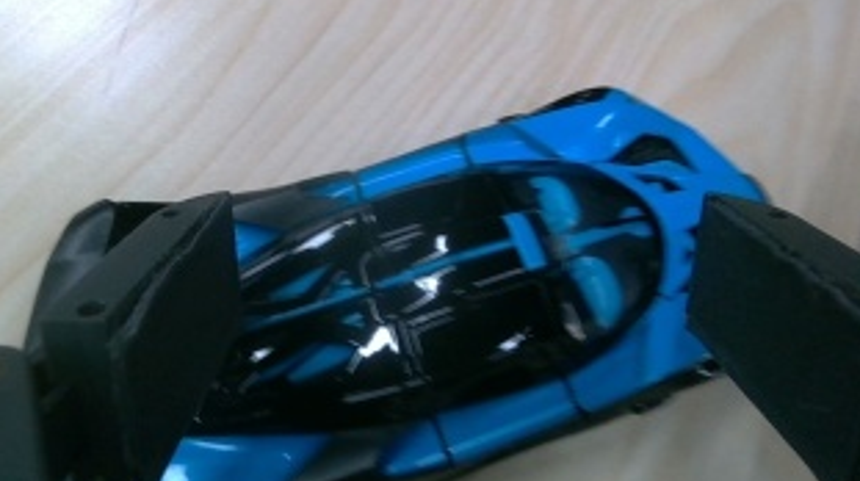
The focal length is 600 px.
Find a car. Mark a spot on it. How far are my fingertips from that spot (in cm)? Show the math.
Where the fingertips would meet: pixel (455, 228), depth ≈ 11.4 cm
Car: pixel (465, 272), depth ≈ 11.2 cm
Ahead = object depth − fingertip depth = 11.2 − 11.4 = -0.2 cm
Right of the fingertips ≈ 0.2 cm
Down from the fingertips ≈ 0.8 cm
Straight-line distance = √(ahead² + right² + down²) = √((-0.2)² + 0.2² + 0.8²) = 0.8 cm
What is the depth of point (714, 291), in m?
0.09
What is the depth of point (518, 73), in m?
0.17
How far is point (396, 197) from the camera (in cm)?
12.2
